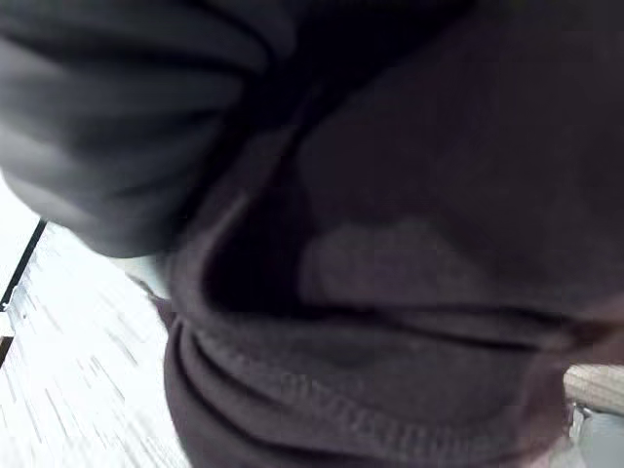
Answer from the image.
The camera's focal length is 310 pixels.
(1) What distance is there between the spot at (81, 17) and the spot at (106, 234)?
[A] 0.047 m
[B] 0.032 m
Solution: [A]
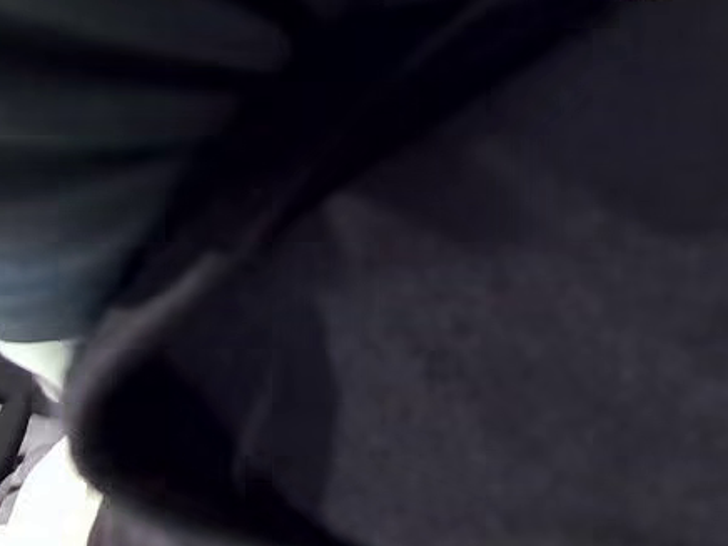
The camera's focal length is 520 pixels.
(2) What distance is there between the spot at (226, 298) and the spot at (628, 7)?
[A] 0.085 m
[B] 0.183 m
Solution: [A]
